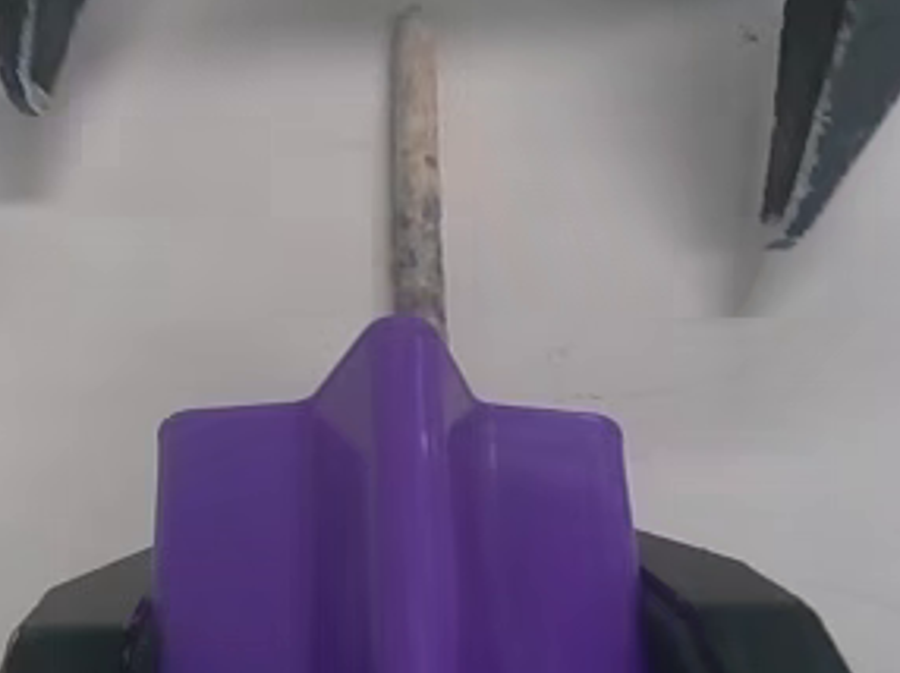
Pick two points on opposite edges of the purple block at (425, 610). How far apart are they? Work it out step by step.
Actual span ≈ 3.0 cm
Edge pixels: (159, 614), (637, 607)
Apparent span = √((637 - 159)² + (614 - 607)²) = 478 px
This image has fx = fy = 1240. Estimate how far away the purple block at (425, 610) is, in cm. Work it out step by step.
Depth = focal length × actual span / apparent span = 1240 × 3.0 / 478 = 7.8 cm
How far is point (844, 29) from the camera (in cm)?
10.1
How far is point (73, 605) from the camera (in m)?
0.079
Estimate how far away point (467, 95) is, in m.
0.133
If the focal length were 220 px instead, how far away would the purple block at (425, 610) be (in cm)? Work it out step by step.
Depth = focal length × actual span / apparent span = 220 × 3.0 / 478 = 1.4 cm
